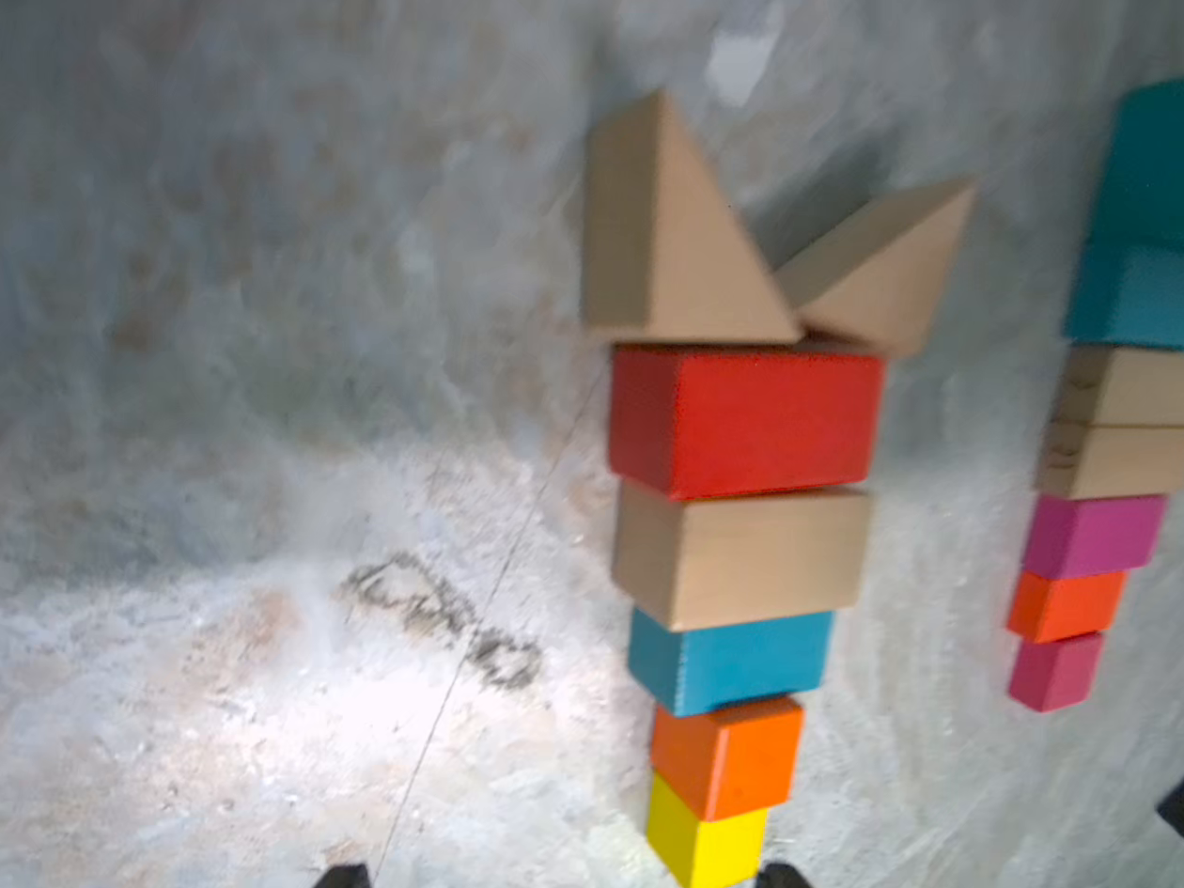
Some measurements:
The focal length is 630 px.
Prompt: Suppose the orange cube located at (721, 756) and the pink cube located at (1090, 537) trade spots. Would the orange cube located at (721, 756) then be the one farther right in the image?
Response: Yes.

Prompt: If the column index for the pink cube located at (1090, 537) were accidentally copied from the yellow cube located at (708, 855), would it be too small or too large, with columns numbered left to right?
Response: Too small.

Prompt: Taking image rows numbered from the bottom, is the row of the pink cube located at (1090, 537) minus the row of the orange cube located at (721, 756) positive or negative?
Response: Positive.

